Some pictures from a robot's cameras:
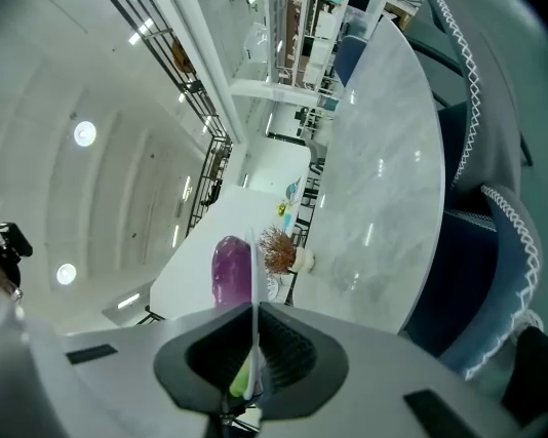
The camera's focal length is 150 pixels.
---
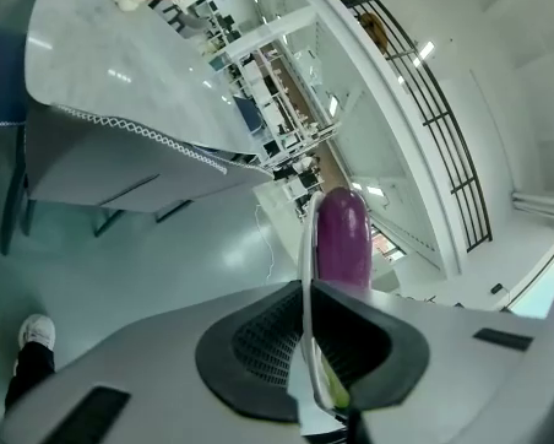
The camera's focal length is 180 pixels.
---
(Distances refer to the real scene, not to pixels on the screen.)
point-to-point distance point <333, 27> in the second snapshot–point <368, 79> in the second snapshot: 1.15 metres
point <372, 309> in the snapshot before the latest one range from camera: 0.23 metres
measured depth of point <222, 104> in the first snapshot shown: 3.07 metres
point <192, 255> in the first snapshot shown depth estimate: 3.41 metres
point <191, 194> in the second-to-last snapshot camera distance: 7.84 metres
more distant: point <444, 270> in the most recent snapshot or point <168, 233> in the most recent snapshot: point <444, 270> in the most recent snapshot
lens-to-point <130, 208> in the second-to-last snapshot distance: 4.59 metres
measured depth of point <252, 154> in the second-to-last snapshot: 6.23 metres
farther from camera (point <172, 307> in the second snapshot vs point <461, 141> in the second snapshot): point <461, 141> in the second snapshot
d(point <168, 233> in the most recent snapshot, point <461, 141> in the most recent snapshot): 4.36 metres
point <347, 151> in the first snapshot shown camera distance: 0.57 metres
